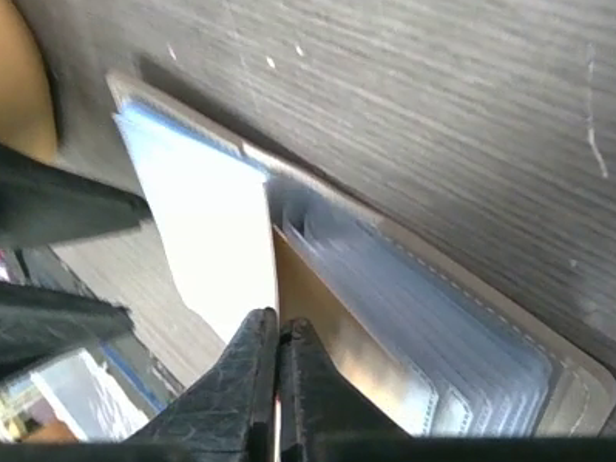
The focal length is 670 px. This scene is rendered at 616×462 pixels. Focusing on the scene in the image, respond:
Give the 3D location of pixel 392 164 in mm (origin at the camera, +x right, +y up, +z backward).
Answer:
(17, 13, -137)

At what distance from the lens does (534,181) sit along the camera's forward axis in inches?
4.41

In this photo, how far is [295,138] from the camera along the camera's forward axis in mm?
159

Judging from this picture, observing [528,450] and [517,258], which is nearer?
[528,450]

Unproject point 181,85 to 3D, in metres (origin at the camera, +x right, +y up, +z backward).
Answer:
(-0.036, 0.041, -0.188)

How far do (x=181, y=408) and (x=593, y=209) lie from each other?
0.070 metres

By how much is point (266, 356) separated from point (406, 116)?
2.04 inches

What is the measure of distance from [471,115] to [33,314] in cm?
14.9

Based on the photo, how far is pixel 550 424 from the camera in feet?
0.423

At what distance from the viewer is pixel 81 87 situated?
0.822 ft

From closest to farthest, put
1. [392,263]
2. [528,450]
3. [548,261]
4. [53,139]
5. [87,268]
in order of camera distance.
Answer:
1. [528,450]
2. [548,261]
3. [392,263]
4. [53,139]
5. [87,268]

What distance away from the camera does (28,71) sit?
25.5cm

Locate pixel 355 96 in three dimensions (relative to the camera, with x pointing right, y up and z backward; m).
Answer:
(0.010, 0.027, -0.135)

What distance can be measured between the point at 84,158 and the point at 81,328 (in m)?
0.103

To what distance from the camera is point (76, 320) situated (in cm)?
20.8

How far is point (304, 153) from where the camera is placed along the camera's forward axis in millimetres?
160

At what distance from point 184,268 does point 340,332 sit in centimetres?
8.7

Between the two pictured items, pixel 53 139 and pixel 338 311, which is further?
pixel 53 139

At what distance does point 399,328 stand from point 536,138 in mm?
52

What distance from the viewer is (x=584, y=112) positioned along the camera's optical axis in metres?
0.099

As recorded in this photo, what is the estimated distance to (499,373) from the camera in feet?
0.421

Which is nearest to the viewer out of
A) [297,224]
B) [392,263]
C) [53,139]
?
[392,263]

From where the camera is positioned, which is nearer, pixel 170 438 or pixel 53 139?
pixel 170 438
